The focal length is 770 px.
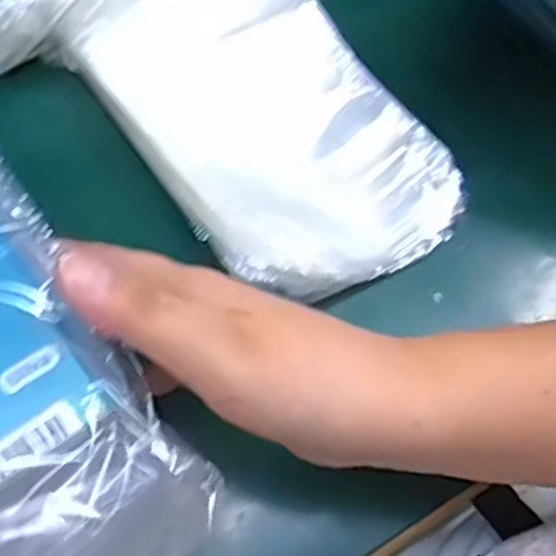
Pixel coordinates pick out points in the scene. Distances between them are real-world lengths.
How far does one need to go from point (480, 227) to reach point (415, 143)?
0.168 ft

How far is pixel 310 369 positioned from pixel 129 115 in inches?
7.18

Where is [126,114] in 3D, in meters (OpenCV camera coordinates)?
(-0.072, -0.076, 0.366)

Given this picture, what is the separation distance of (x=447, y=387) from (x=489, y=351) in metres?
0.024

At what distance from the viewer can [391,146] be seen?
374 millimetres

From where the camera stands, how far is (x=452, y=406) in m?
0.250

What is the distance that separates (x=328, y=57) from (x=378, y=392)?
7.85 inches

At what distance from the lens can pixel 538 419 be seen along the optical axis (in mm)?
254

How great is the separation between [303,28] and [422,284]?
0.139m

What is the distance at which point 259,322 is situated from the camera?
0.244m

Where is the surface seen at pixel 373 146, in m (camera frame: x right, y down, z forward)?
(0.043, -0.060, 0.374)

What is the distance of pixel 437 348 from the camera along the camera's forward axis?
26.4 centimetres

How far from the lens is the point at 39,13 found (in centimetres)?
35.3

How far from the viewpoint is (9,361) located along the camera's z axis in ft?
0.750

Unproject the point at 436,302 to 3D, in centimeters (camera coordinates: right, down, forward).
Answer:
(7.3, 1.2, 36.9)

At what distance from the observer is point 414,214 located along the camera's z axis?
1.195ft

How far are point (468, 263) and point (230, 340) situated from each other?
18.0cm

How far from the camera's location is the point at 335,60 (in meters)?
0.386
